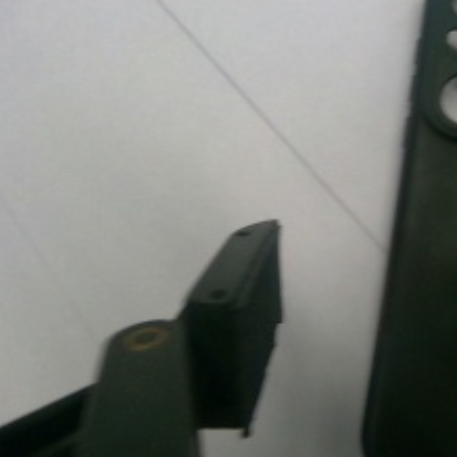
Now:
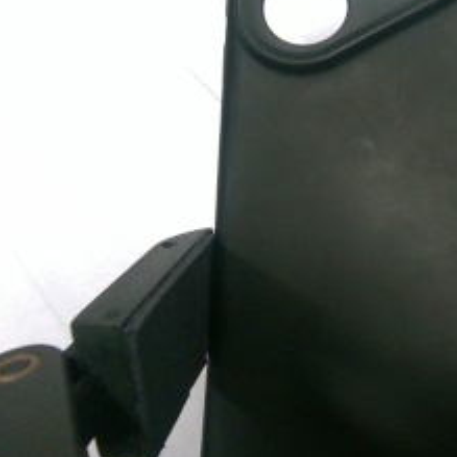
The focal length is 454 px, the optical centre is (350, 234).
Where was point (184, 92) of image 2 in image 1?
[213, 90]
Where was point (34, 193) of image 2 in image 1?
[59, 194]
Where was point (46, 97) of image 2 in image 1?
[69, 90]
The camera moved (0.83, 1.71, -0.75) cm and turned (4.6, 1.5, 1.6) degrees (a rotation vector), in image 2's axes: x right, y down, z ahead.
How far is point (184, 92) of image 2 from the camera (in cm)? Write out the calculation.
Match in image 1: (213, 90)
Lens distortion: small
Corrected for the turn = (213, 90) rotated by (-4.6, -1.5, -1.6) degrees = (200, 132)
Parallax in y = 132 − 92 = 40 px
Pixels from centre = 132 − 234 = -102 px
Depth = (focal length × move down − pixels from centre × move ahead) ÷ parallax = (454 × 1.71 − (-102) × (-0.75)) ÷ 40 = (776.34 − 76.5) ÷ 40 = 699.84 ÷ 40 = 17.5 cm
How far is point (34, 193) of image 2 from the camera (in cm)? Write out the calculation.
Match in image 1: (59, 194)
Lens distortion: small
Corrected for the turn = (59, 194) rotated by (-4.6, -1.5, -1.6) degrees = (42, 239)
Parallax in y = 239 − 193 = 46 px
Pixels from centre = 239 − 234 = 5 px
Depth = (focal length × move down − pixels from centre × move ahead) ÷ parallax = (454 × 1.71 − 5 × (-0.75)) ÷ 46 = (776.34 − (-3.75)) ÷ 46 = 780.09 ÷ 46 = 17.0 cm
